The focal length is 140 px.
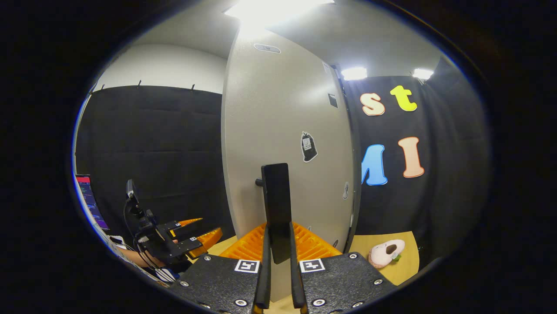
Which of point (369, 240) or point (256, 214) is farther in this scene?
point (369, 240)

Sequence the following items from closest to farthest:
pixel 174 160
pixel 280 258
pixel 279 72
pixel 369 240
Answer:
1. pixel 280 258
2. pixel 279 72
3. pixel 369 240
4. pixel 174 160

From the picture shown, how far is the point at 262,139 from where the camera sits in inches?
6.37

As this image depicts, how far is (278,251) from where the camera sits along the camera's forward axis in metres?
0.126

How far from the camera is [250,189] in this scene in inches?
5.74

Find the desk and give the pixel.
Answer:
(402, 270)

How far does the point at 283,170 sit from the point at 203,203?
1.006 m

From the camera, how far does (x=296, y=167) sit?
0.647 feet

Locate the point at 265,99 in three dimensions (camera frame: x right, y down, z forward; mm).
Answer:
(-18, -91, 167)

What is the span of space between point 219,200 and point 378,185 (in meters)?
1.158

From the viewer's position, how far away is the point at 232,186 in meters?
0.132

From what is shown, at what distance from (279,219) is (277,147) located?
0.099 m

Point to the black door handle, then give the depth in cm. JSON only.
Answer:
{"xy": [276, 204], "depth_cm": 13.2}

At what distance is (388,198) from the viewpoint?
0.669m

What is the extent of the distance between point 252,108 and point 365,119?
36.78 inches

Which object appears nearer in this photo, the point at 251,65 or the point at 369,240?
the point at 251,65

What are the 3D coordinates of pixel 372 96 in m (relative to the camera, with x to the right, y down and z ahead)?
(0.684, -0.534, 0.752)

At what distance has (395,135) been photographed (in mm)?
672

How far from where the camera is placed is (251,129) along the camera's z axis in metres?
0.152
